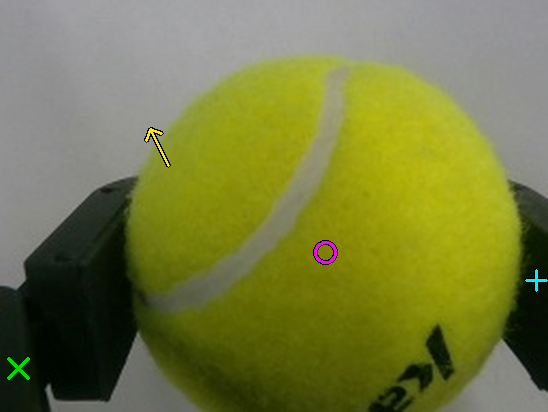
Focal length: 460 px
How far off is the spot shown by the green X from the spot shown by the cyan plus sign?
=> The distance is about 3 inches.
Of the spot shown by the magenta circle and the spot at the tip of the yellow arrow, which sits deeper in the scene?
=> The spot at the tip of the yellow arrow is more distant.
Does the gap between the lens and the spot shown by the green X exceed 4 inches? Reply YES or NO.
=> NO
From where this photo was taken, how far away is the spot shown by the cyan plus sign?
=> 3 inches or so.
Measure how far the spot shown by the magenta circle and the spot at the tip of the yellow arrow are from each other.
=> Best guess: 4 inches.
